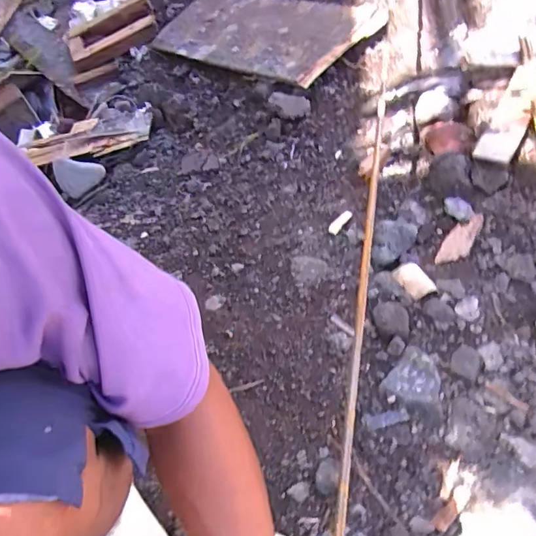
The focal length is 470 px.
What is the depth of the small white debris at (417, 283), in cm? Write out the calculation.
Edges: (400, 265), (428, 295)
Real size ≈ 6.2 cm
Size in the image = √((428 − 400)² + (295 − 265)²) = 41 px
Distance from the camera = focal length × real size ÷ size in the image = 470 × 6.2 ÷ 41 = 71.1 cm
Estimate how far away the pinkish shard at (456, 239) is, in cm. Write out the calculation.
Edges: (482, 214), (435, 263)
Real size ≈ 11.0 cm
Size in the image = √((482 − 435)² + (263 − 214)²) = 68 px
Distance from the camera = focal length × real size ÷ size in the image = 470 × 11.0 ÷ 68 = 76.0 cm
